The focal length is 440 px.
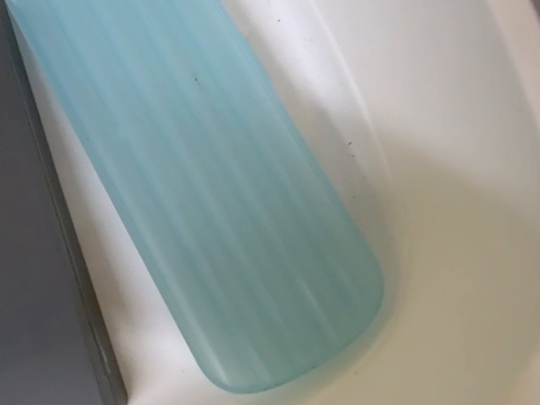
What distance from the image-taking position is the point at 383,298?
0.545 ft

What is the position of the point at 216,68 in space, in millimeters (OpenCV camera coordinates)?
(-22, -48, 178)

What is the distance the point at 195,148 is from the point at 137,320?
0.071 metres

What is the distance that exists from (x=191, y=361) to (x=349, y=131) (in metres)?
0.108

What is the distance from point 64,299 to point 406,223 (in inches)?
5.27

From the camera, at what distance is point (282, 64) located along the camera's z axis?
200 millimetres

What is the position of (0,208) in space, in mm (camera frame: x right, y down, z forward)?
(-106, 1, 159)

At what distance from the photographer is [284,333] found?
161 mm

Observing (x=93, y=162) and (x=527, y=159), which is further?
(x=93, y=162)

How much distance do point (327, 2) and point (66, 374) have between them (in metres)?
0.166

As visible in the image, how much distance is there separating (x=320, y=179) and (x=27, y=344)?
0.124 meters

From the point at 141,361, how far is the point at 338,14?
14.9 cm

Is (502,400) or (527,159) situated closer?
(502,400)

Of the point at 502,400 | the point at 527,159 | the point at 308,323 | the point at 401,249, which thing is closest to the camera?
the point at 502,400

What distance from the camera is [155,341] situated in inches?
6.95

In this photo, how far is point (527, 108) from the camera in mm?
123

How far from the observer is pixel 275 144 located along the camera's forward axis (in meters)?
0.174

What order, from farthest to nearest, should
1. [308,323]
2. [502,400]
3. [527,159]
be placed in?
[308,323] → [527,159] → [502,400]

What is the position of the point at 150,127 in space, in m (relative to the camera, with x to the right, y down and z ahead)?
(-0.047, -0.027, 0.173)

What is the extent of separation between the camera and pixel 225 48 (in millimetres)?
180

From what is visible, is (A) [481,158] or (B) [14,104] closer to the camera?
(A) [481,158]

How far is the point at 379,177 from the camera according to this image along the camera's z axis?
0.628 feet

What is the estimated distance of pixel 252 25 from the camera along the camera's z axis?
0.202 metres
